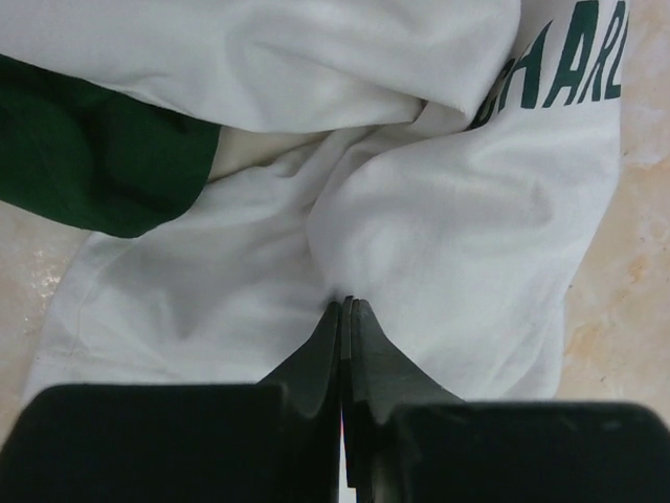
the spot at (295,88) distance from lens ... 148 millimeters
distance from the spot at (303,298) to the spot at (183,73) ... 87 millimeters
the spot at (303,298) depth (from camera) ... 174 millimeters
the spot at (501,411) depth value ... 33 millimeters
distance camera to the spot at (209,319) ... 176 millimeters
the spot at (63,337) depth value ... 178 millimeters
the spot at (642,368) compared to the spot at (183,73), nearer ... The spot at (183,73)
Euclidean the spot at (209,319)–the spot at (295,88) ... 91 millimeters
